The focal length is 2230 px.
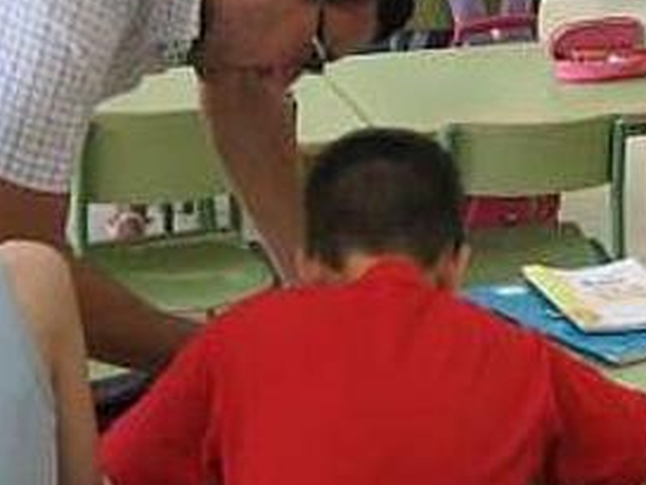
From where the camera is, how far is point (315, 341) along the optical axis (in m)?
2.19

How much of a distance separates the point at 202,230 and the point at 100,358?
6.17 feet

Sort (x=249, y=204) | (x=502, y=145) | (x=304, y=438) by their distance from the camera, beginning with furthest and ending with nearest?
(x=502, y=145) → (x=249, y=204) → (x=304, y=438)

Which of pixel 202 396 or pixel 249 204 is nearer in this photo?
pixel 202 396

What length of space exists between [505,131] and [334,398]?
1.54 m

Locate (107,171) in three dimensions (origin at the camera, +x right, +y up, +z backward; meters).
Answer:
(-0.35, 0.12, -3.76)

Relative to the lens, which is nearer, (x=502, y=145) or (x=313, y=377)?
(x=313, y=377)

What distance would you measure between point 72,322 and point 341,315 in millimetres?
257

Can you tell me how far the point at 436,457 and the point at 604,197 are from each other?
3.52 metres

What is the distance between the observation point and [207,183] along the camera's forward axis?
375 centimetres

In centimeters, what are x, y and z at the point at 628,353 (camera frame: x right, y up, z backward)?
(37, -14, -272)

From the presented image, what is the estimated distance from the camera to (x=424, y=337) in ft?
7.17

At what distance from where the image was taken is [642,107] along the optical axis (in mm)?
3945

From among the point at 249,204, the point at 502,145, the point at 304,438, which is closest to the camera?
the point at 304,438

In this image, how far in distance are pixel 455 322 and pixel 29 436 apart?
42 cm

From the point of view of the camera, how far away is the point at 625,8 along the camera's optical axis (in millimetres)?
7728

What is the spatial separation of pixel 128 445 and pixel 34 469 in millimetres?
169

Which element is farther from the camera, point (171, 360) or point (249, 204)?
point (249, 204)

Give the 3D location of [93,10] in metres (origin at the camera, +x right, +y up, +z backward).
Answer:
(-0.24, 0.24, -2.36)

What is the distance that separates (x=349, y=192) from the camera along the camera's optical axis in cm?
228

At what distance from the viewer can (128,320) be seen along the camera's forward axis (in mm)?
2457

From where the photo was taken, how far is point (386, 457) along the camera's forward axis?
2144 mm

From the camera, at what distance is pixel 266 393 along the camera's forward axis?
2.19 m
